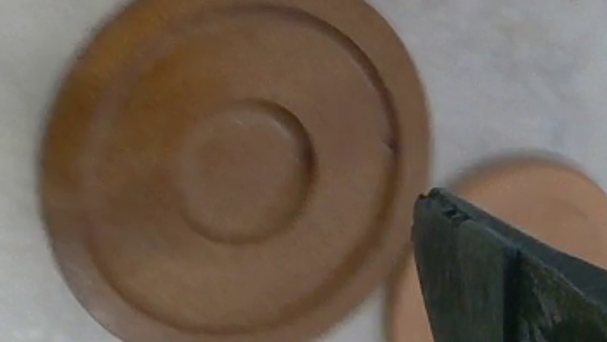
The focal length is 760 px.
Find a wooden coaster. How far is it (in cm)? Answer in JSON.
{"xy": [238, 139], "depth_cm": 20.2}
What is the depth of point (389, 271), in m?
0.23
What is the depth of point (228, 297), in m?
0.21
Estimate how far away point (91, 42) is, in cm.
19.0
